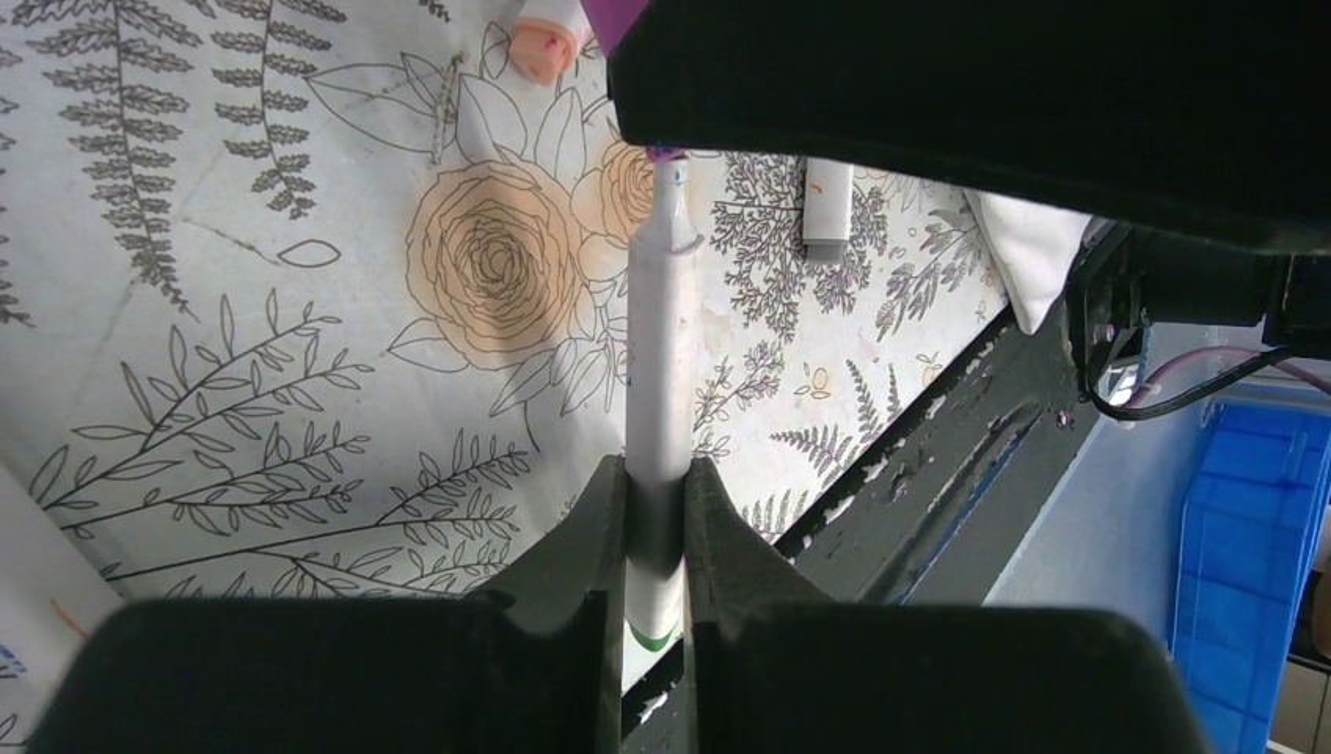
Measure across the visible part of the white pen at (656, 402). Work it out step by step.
Real size ≈ 1.1 cm
Endpoints: (626, 401), (689, 404)
Size in the image = sqrt((689 - 626)^2 + (404 - 401)^2) = 63 px
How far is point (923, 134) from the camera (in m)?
0.077
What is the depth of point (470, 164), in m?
0.129
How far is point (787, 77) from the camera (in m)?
0.081
